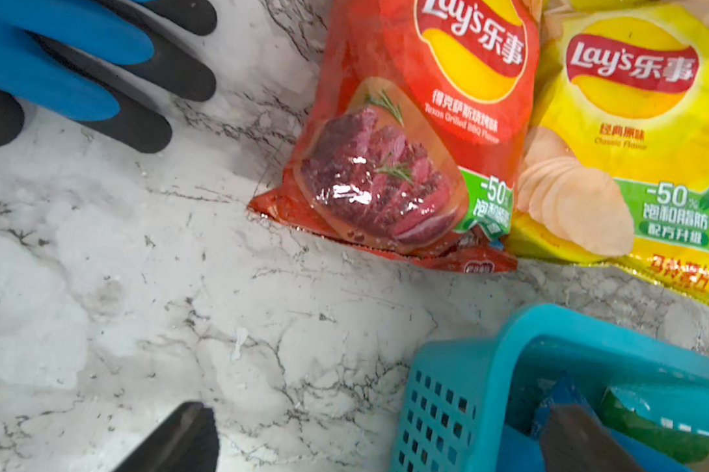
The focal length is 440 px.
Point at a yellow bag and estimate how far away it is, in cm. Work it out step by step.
Location: (622, 186)
Edges: (623, 268), (667, 3)
Span in pixels = √((667 - 623)² + (268 - 3)²) = 269 px
True span ≈ 16.8 cm
Distance = focal length × true span / span in pixels = 440 × 16.8 / 269 = 27.5 cm
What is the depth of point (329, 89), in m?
0.224
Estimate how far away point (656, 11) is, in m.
0.291
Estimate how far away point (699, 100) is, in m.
0.264
